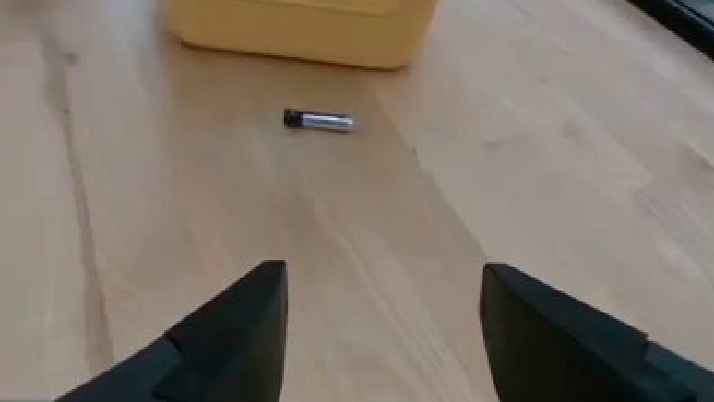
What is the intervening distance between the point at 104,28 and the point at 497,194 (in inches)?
11.55

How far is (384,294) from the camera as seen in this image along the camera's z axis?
0.928 feet

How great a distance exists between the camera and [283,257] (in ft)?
0.95

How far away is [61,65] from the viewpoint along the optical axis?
37.5cm

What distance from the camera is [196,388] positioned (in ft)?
0.20

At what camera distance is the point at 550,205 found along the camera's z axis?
34.0 cm

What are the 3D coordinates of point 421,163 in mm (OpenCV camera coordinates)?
(38, -23, 352)

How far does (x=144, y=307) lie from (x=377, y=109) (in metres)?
0.19

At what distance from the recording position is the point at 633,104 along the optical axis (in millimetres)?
424

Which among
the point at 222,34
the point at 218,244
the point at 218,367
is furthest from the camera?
the point at 222,34

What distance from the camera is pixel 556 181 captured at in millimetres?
355

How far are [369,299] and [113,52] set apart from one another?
0.826ft

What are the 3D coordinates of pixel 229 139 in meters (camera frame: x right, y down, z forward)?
(-0.075, -0.036, 0.345)

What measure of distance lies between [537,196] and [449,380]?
134 millimetres

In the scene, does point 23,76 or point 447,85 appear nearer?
point 23,76

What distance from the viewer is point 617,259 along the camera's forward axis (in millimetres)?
318

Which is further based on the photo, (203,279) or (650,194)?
(650,194)

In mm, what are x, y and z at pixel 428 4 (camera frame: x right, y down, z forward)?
(46, -126, 379)

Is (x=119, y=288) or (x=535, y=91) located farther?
(x=535, y=91)

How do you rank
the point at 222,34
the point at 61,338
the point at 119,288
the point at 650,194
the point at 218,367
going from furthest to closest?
the point at 222,34, the point at 650,194, the point at 119,288, the point at 61,338, the point at 218,367

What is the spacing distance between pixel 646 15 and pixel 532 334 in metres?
0.53

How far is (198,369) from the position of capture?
0.211ft

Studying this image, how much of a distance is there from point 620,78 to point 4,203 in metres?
0.42
